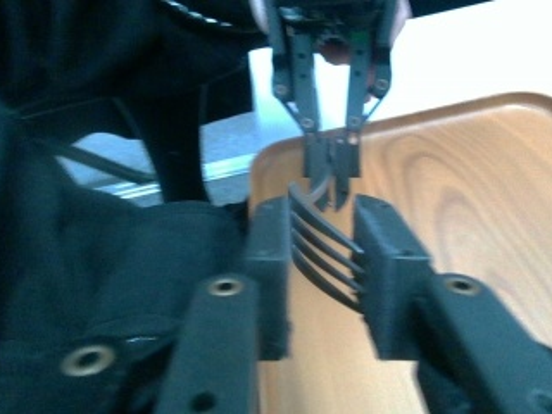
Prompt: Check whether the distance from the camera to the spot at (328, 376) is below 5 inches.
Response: no

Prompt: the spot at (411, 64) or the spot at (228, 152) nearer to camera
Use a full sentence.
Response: Of the spot at (228, 152) and the spot at (411, 64), the one nearer the lens is the spot at (411, 64).

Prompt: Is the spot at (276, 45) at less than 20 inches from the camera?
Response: yes

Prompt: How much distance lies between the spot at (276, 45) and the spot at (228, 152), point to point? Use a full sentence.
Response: As the crow flies, the spot at (276, 45) to the spot at (228, 152) is 58.7 inches.

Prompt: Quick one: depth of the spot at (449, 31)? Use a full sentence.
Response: In this image, the depth of the spot at (449, 31) is roughly 17.2 inches.

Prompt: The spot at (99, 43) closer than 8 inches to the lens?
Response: no

